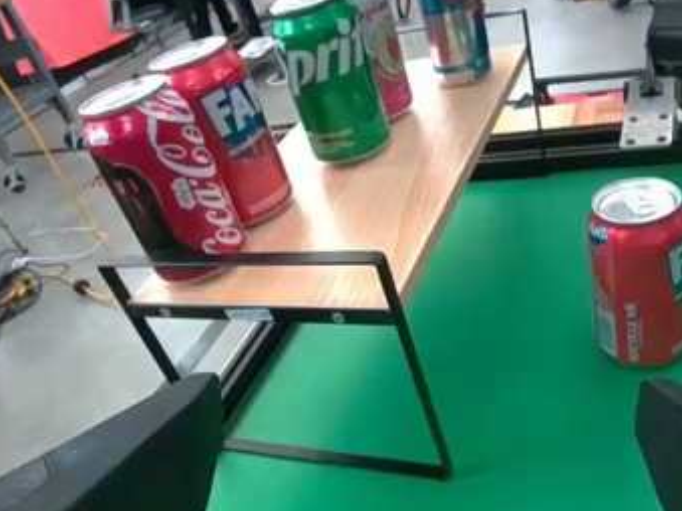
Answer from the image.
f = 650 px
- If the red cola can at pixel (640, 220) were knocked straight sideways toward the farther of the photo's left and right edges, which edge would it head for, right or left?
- left
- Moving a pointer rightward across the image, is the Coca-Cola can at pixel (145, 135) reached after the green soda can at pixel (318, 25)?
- no
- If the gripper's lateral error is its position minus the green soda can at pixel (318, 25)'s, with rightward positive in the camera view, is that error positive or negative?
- positive
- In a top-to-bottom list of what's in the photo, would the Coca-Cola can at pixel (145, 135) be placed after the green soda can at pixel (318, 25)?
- yes
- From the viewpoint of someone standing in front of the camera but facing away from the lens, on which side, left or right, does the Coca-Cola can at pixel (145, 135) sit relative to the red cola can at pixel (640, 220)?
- left
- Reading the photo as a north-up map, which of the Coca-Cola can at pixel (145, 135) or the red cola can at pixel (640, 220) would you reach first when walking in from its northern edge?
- the Coca-Cola can
